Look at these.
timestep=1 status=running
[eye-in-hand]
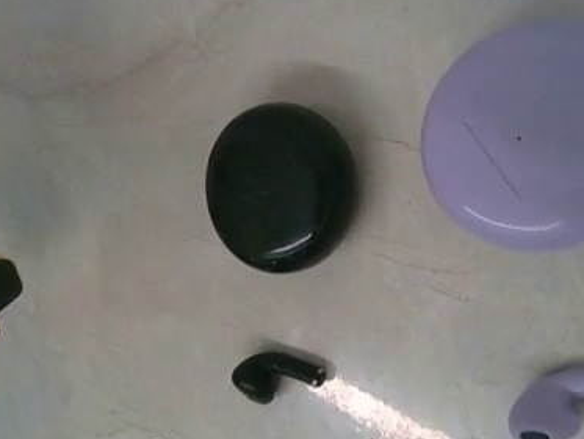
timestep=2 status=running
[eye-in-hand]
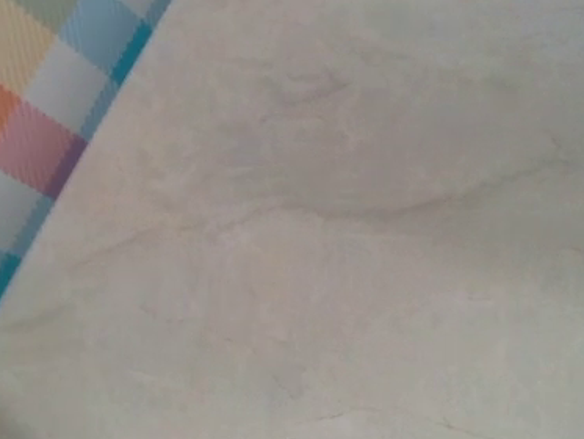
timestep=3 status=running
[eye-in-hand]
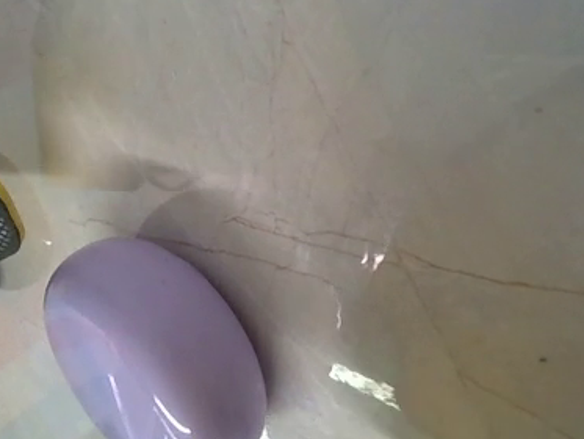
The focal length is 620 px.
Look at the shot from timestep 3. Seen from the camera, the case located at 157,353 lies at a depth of 0.095 metres.
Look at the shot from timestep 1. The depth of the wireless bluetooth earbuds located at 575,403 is 0.150 metres.
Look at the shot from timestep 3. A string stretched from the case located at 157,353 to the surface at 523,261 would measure 0.056 metres.
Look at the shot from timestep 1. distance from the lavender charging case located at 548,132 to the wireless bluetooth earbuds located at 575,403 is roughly 0.067 metres
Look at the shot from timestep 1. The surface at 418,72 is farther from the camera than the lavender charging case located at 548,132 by 0.037 metres.
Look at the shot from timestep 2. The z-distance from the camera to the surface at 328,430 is 0.410 metres.
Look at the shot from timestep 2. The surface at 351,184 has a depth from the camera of 0.489 metres.
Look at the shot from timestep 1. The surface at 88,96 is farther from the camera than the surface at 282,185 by 0.079 metres.
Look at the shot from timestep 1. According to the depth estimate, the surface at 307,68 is 0.185 metres from the camera.
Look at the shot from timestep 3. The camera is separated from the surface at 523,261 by 0.067 metres.
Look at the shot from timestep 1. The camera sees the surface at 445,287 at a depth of 0.166 metres.
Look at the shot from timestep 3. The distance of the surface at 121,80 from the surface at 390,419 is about 0.068 metres.
